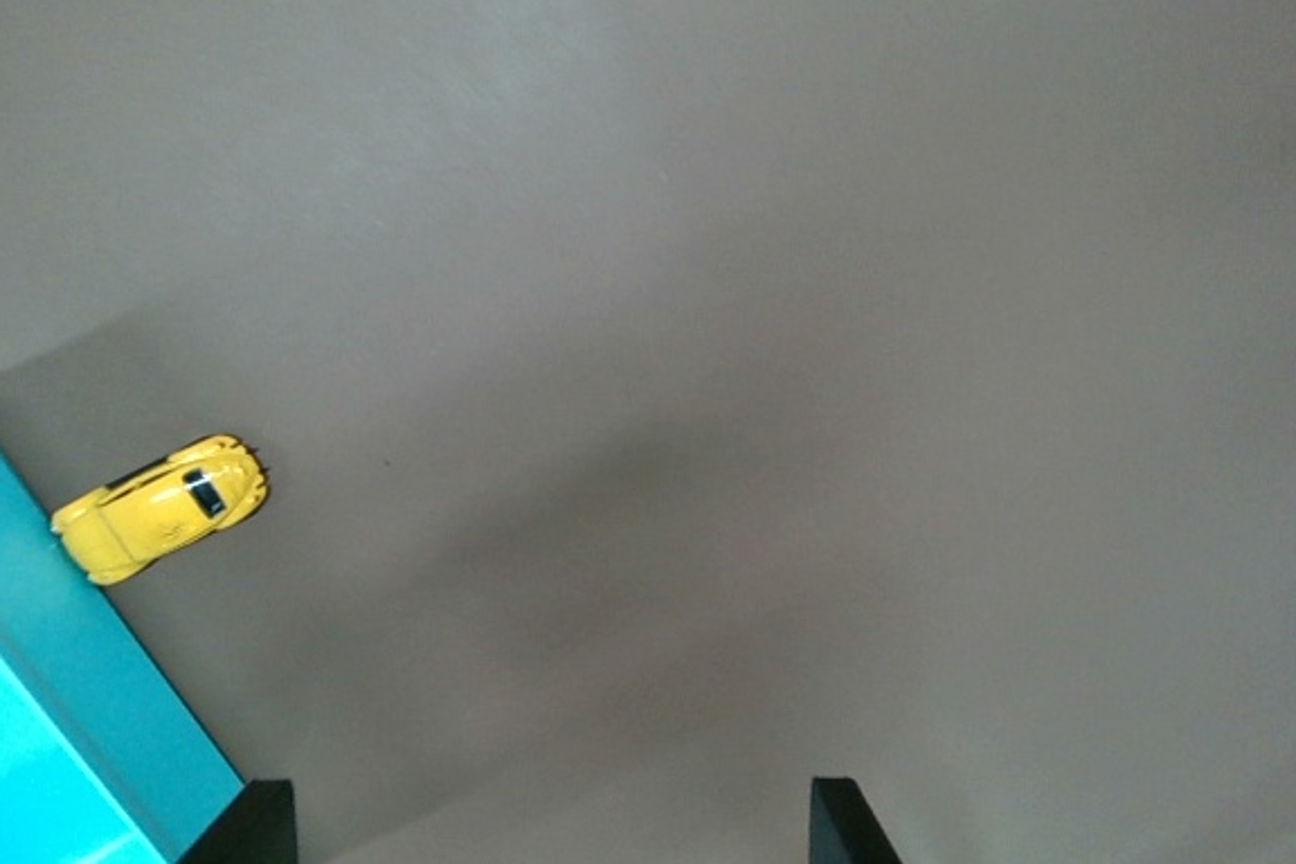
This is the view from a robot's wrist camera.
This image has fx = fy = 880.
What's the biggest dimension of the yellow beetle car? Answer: It's about 10.8 centimetres long.
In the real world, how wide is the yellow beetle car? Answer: Somewhere near 4.3 centimetres.
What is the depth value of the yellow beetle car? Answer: Estimated at 44.1 centimetres.
